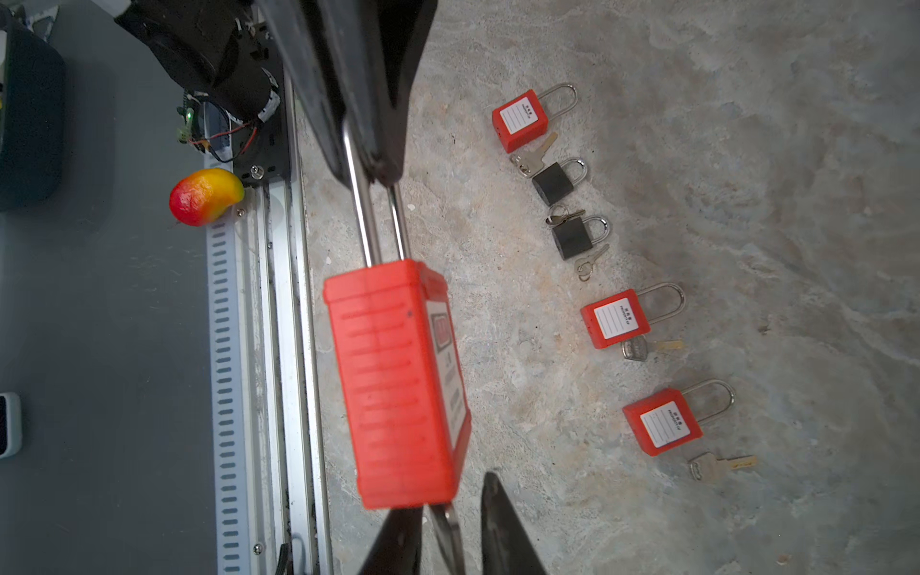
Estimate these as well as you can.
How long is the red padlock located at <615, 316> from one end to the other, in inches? 3.9 inches
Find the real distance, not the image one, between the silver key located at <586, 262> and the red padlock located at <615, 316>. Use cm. 5.8 centimetres
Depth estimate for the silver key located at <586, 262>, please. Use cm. 31.9 centimetres
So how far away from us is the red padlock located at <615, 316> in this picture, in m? 0.291 metres
